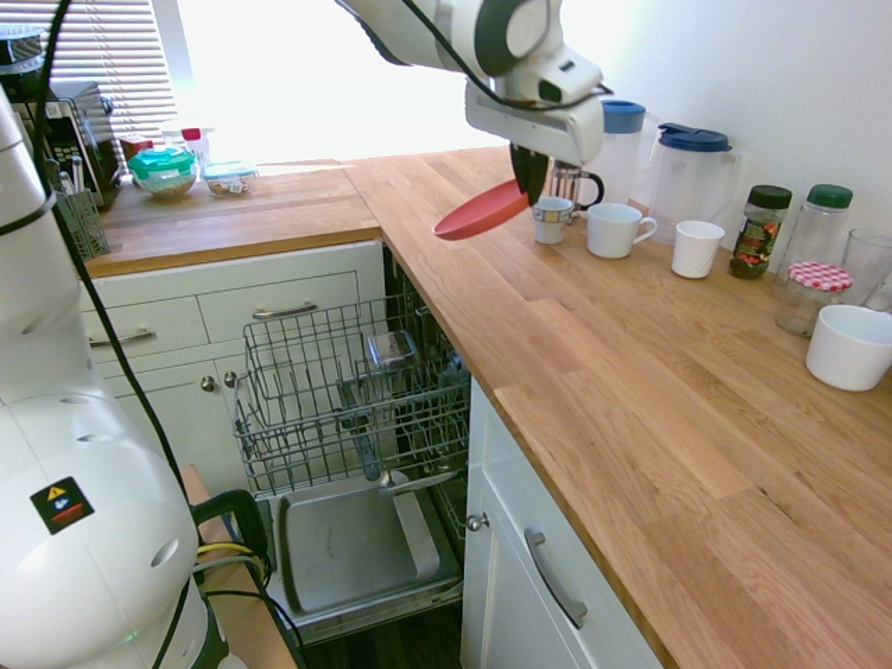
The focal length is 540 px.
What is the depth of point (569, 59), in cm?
61.2
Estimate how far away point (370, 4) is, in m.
0.52
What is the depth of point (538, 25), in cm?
53.5
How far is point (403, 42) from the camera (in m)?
0.56
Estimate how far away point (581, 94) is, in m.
0.60
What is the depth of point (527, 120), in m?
0.67
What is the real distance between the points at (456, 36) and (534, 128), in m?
0.19
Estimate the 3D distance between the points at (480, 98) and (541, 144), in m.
0.11
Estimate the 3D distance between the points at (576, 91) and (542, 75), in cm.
4.1
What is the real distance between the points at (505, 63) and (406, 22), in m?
0.11
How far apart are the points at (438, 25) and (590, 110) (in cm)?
20.3
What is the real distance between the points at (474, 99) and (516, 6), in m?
0.22
